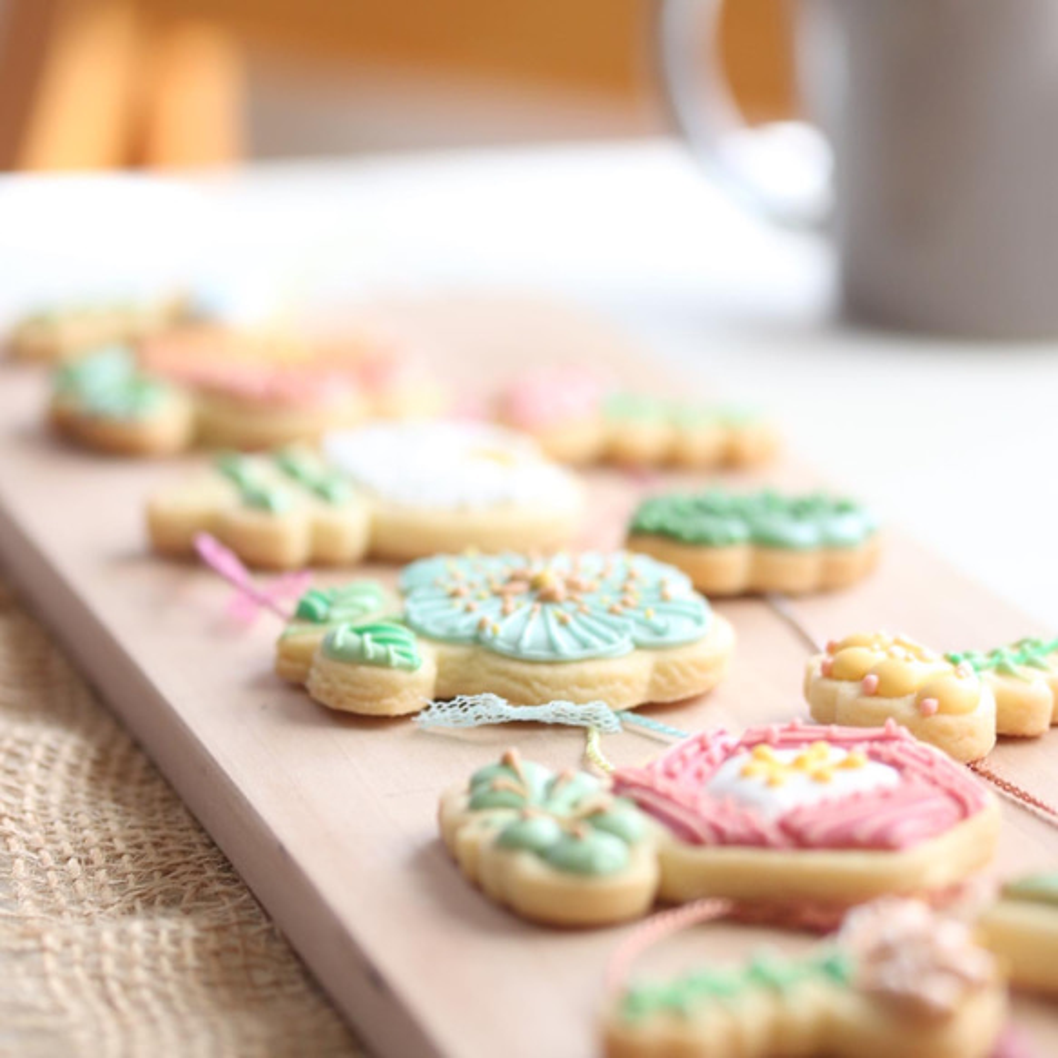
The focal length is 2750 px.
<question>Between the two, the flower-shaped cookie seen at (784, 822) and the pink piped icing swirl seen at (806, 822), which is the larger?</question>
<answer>flower-shaped cookie</answer>
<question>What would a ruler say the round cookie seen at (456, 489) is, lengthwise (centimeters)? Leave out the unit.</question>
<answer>5.1</answer>
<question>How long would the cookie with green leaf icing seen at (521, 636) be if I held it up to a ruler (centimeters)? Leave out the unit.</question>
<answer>7.7</answer>
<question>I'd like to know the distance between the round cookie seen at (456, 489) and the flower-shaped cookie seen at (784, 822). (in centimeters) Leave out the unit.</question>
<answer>16.3</answer>
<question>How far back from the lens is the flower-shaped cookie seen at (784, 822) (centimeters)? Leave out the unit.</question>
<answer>40.0</answer>
